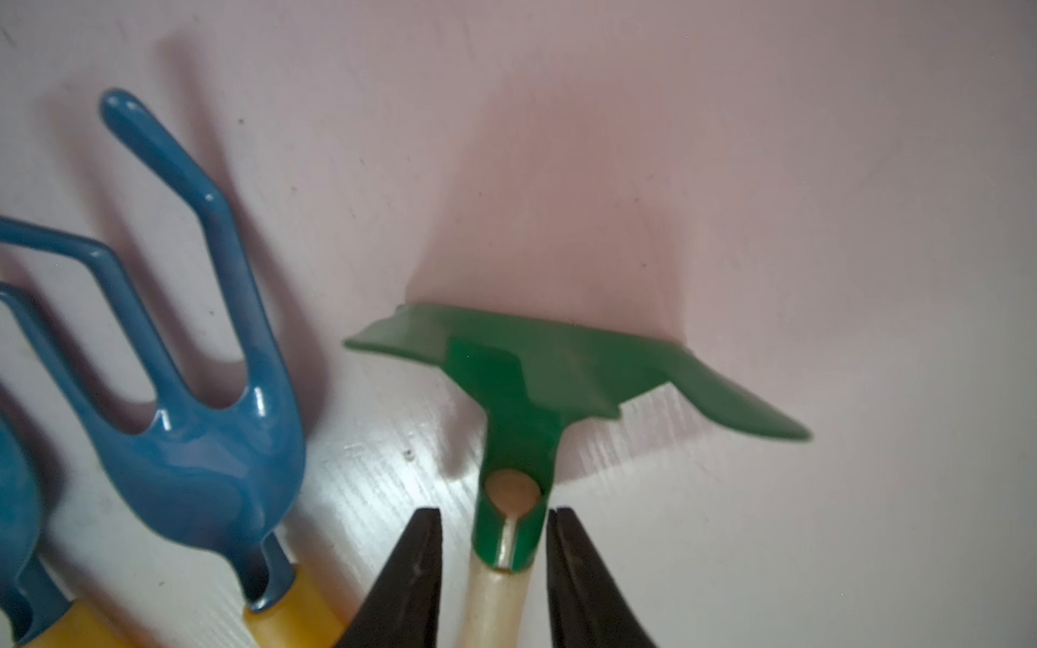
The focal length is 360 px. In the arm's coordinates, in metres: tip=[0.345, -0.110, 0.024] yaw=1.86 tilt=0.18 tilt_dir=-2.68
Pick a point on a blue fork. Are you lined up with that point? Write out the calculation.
Blue fork: pixel (213, 449)
Going straight down, the gripper lands at: (505, 530)
Offset right in the picture: about -0.082 m
Offset up in the picture: about 0.015 m
Picture right, in the arm's axes = (cos(yaw), sin(yaw)) = (cos(1.86), sin(1.86)) = (-0.285, 0.958)
Picture up, in the arm's axes = (-sin(yaw), cos(yaw)) = (-0.958, -0.285)
Move = offset right * picture right + offset up * picture up = -0.082 * (-0.285, 0.958) + 0.015 * (-0.958, -0.285) = (0.009, -0.083) m
New position = tip + move = (0.345, -0.110) + (0.009, -0.083) = (0.354, -0.193) m
Length of the move = sqrt(0.009^2 + (-0.083)^2) = 0.083 m
Lined up (within 0.02 m)? 0.083 >= 0.02, so no
